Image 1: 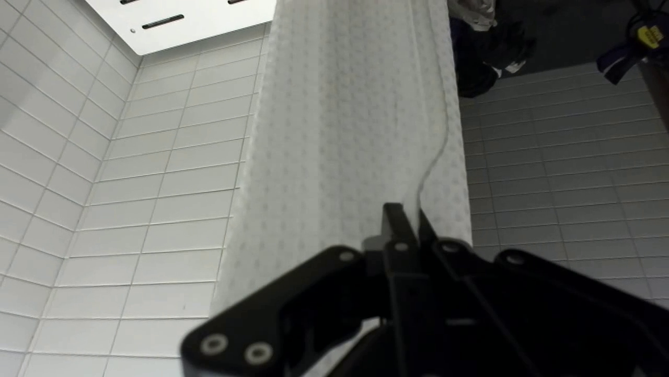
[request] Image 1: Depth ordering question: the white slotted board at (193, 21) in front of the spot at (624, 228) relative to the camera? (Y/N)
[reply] Y
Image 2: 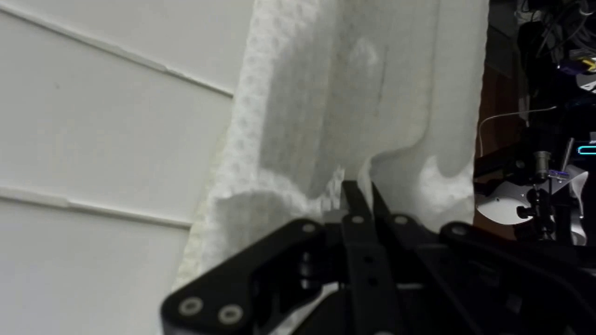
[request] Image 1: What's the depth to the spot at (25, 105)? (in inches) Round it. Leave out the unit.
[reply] 40
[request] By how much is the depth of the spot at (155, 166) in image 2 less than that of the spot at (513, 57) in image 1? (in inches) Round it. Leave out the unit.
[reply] 66
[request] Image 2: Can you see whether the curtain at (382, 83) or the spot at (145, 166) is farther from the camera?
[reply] curtain at (382, 83)
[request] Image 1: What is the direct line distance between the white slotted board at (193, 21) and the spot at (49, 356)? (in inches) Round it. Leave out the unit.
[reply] 38
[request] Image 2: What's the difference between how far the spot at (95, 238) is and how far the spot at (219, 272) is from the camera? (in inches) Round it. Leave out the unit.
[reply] 2
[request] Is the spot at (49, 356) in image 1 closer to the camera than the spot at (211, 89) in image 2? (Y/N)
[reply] N
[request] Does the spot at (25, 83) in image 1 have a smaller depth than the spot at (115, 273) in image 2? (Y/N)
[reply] N
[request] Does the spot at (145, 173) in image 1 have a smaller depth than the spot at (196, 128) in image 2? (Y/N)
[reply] N
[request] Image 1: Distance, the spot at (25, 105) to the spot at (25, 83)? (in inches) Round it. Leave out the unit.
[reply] 2
